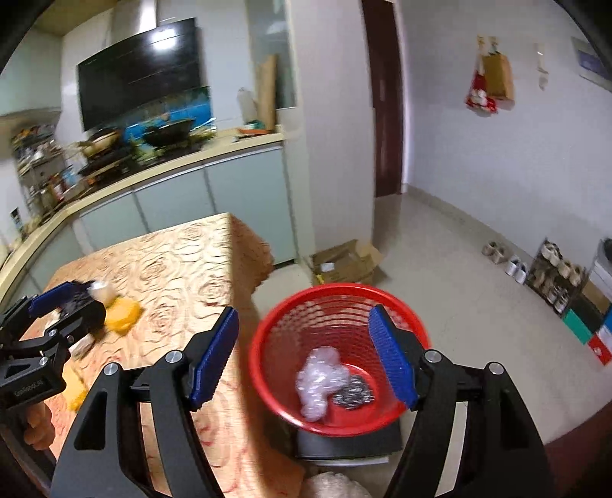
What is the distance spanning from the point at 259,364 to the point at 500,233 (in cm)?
192.1

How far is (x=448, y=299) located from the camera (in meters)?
1.07

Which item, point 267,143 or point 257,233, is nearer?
point 267,143

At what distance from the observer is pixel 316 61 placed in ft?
2.10

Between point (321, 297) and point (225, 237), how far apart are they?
0.797 ft

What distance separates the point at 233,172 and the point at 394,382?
1.09 meters

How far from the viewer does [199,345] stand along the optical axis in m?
0.08

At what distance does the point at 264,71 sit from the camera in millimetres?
896

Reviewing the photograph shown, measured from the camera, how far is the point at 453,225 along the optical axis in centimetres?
164.3

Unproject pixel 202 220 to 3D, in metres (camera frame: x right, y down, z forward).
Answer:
(-0.251, -0.077, 0.542)

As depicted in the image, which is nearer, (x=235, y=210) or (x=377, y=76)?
(x=235, y=210)

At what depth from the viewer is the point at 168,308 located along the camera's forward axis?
1.012 ft

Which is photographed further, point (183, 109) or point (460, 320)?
point (183, 109)

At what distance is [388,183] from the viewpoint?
2152mm

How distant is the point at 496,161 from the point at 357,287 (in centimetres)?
170.9

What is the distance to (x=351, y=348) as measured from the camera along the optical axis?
366 millimetres

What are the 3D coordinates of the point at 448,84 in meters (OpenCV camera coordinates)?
(1.133, -1.315, 1.231)

